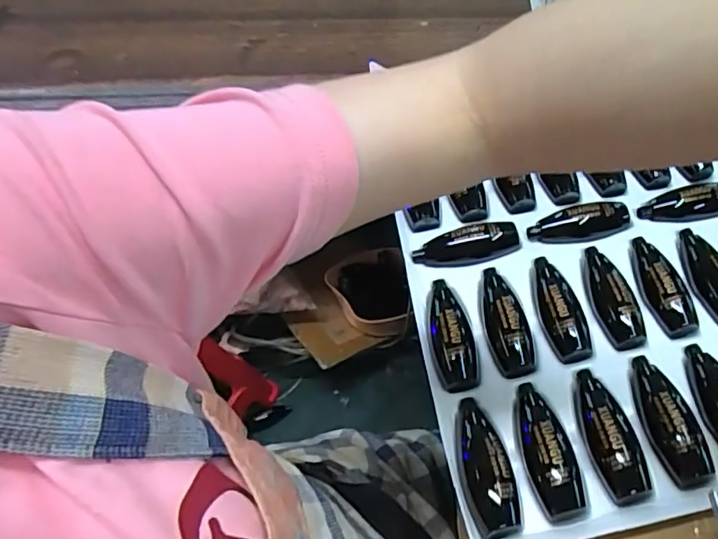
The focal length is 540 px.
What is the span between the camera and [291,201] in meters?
0.200

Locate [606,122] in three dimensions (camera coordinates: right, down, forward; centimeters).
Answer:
(8.8, -5.2, 17.3)

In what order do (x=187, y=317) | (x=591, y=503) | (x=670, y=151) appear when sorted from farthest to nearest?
1. (x=591, y=503)
2. (x=187, y=317)
3. (x=670, y=151)

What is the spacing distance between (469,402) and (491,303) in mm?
121

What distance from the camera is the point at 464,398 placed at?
0.440m

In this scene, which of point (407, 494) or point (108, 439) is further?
point (407, 494)

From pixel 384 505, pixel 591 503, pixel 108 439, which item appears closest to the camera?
pixel 108 439

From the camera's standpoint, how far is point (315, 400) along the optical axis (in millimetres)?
1382

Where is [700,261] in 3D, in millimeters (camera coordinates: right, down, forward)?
(348, -7, 488)

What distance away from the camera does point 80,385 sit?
193 millimetres

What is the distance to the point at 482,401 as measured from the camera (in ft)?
1.441

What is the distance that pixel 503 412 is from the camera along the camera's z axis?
0.432 m

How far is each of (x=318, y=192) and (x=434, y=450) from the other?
1.746 ft

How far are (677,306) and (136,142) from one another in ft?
1.548

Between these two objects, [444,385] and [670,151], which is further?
[444,385]

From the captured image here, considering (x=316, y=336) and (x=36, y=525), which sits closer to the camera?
(x=36, y=525)

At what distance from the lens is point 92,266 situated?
0.630 ft

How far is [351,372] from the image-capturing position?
137.1cm

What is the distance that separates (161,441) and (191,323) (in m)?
0.047

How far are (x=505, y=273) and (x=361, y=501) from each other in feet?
0.785

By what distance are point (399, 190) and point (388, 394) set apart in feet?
3.845

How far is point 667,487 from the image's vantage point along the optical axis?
36.8 centimetres

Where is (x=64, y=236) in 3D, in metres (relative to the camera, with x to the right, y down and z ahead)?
(-0.086, -0.011, 0.185)
